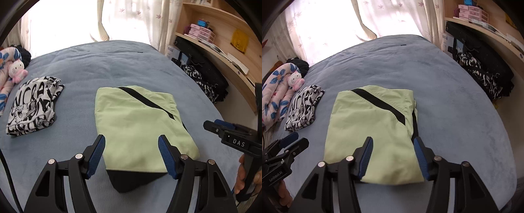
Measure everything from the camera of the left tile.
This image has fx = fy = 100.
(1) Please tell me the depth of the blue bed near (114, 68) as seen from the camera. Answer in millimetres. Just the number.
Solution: 526
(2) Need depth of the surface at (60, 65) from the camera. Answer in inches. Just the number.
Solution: 20.1
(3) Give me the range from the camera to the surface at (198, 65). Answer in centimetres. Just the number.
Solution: 74.8
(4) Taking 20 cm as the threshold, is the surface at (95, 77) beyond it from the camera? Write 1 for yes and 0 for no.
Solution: 1
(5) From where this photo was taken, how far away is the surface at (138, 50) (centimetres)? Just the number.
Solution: 76.5
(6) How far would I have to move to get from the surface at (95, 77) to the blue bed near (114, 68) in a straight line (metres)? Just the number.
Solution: 0.125
